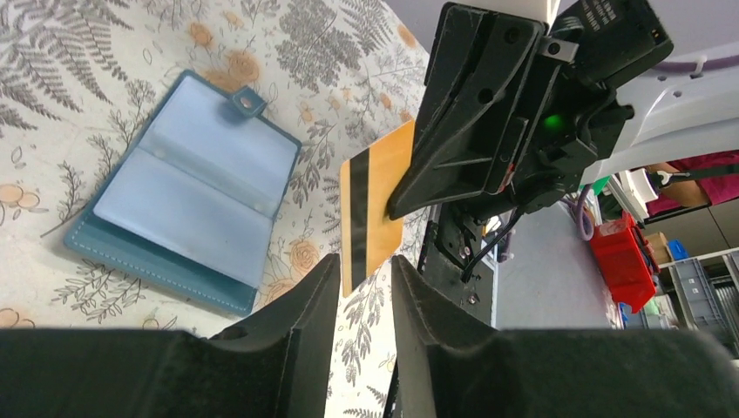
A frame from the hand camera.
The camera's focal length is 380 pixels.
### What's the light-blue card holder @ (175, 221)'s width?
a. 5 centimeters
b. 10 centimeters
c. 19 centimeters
b.

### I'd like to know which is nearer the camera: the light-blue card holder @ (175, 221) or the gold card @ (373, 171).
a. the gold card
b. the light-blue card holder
a.

